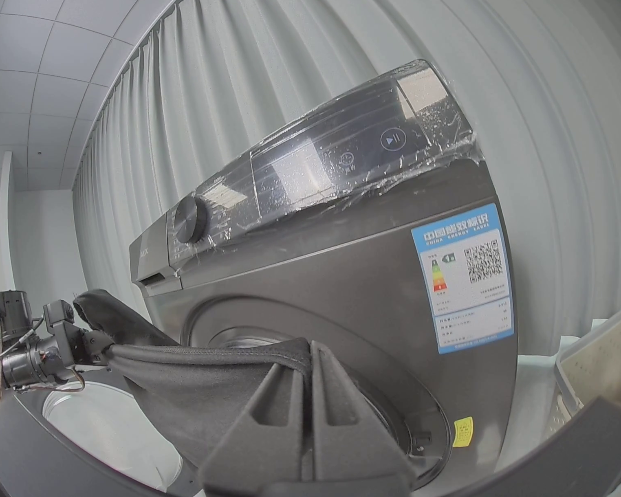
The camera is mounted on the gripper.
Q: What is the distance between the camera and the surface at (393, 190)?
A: Close to 5.7 inches.
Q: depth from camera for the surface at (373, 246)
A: Approximately 6.4 inches.
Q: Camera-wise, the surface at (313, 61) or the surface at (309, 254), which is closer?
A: The nearer one is the surface at (309, 254).
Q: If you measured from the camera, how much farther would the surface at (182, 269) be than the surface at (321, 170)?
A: By about 4.4 inches.
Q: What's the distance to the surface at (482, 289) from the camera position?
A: About 5.3 inches.
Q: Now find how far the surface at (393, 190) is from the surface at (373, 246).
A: Somewhere around 1.8 inches.
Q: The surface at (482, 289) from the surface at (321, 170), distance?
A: About 6.2 inches, straight-line.
